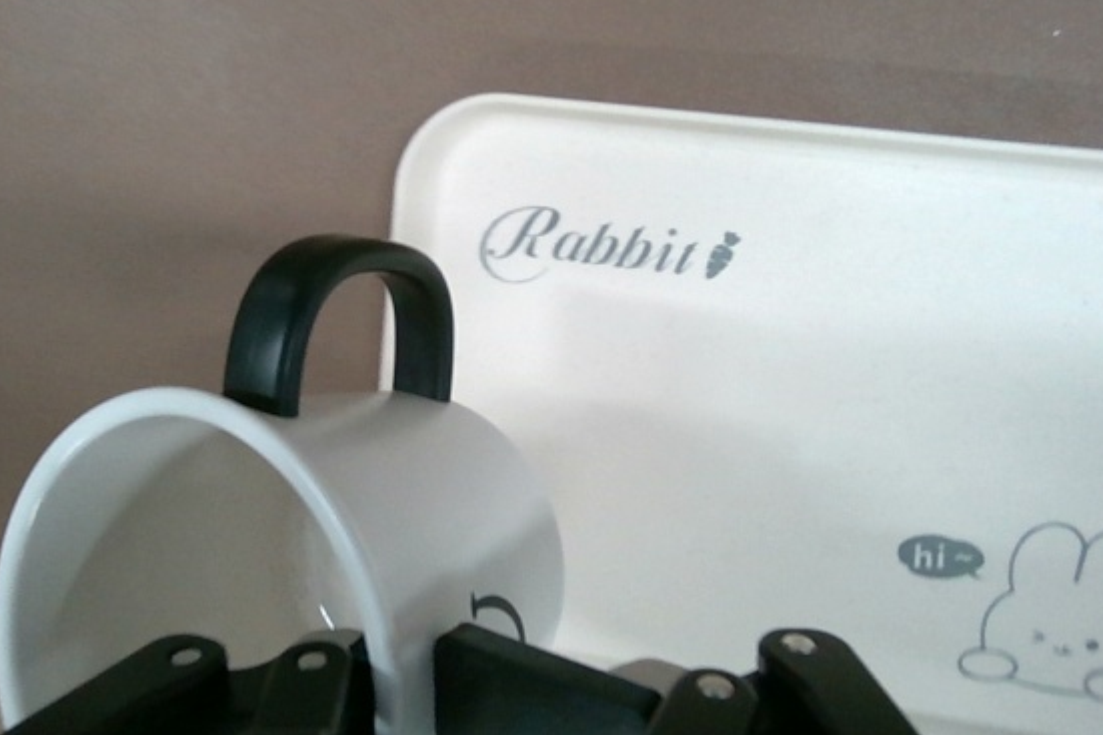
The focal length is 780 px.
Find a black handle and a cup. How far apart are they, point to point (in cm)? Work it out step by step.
Black handle: at (301, 275), depth ≈ 13.7 cm
Cup: at (253, 517), depth ≈ 19.5 cm
Gap across the image ≈ 6.3 cm
Depth gap = 19.5 - 13.7 = 5.8 cm
Distance = √(gap across the image² + depth gap²) = √(6.3² + 5.8²) = 8.6 cm
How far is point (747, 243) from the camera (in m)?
0.263
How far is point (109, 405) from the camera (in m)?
0.141
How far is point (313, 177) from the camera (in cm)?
28.4
